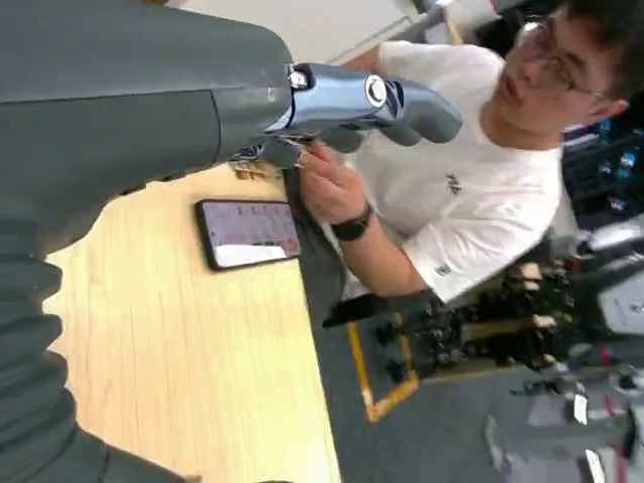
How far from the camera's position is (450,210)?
682 mm

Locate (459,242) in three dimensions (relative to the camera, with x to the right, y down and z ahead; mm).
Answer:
(212, 1, 663)

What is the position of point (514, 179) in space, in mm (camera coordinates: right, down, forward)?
(292, -94, 645)

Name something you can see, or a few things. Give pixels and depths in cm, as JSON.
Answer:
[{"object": "white shirt", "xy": [465, 191], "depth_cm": 67.2}]

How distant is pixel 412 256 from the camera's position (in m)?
0.690

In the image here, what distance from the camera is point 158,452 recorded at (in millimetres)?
376

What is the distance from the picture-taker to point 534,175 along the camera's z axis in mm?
639

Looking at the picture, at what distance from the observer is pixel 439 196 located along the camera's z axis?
27.25 inches

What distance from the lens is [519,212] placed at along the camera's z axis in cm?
63.8

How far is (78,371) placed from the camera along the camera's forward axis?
34.2 cm

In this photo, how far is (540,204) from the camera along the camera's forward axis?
643 millimetres
